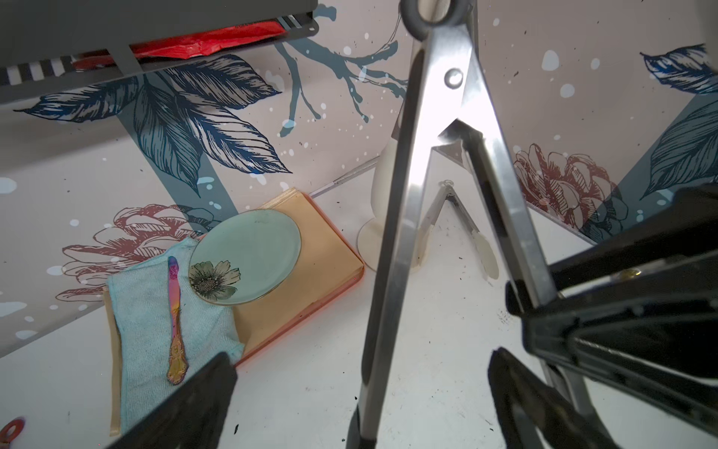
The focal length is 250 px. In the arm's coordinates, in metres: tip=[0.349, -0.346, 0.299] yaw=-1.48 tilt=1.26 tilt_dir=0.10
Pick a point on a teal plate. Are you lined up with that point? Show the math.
Teal plate: pixel (245, 256)
Going straight down, the gripper lands at: (358, 368)
Offset right in the picture ≈ -0.215 m
Offset up in the picture ≈ 0.258 m
Picture right, in the arm's axes = (cos(yaw), sin(yaw)) = (cos(-1.48), sin(-1.48)) = (0.091, -0.996)
Picture up, in the arm's axes = (-sin(yaw), cos(yaw)) = (0.996, 0.091)
Move = offset right * picture right + offset up * picture up = -0.215 * (0.091, -0.996) + 0.258 * (0.996, 0.091) = (0.237, 0.238) m
Target = tip + move = (0.349, -0.346) + (0.237, 0.238) = (0.586, -0.108) m
Length of the move = sqrt(0.237^2 + 0.238^2) = 0.336 m
Lined up (within 0.02 m)? 0.336 >= 0.02, so no
